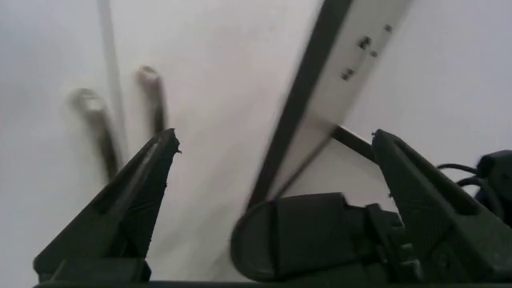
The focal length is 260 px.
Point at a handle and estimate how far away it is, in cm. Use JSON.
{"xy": [90, 104], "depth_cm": 20.0}
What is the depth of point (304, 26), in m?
0.36
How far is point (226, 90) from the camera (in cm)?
37.1
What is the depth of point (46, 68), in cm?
16.5
